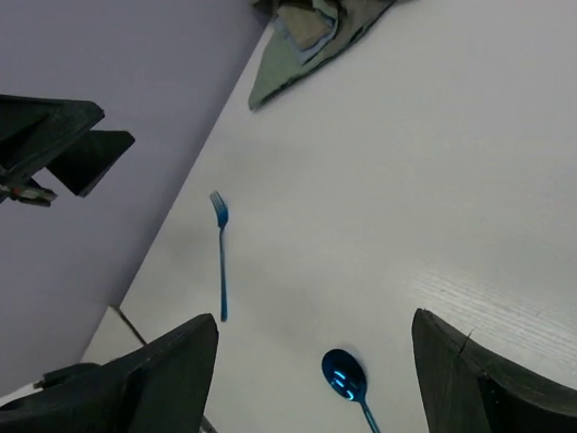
<question>Can you tell me the distance from the gripper's fingers to the spoon seen at (343, 371)?</question>
<answer>10.9 inches</answer>
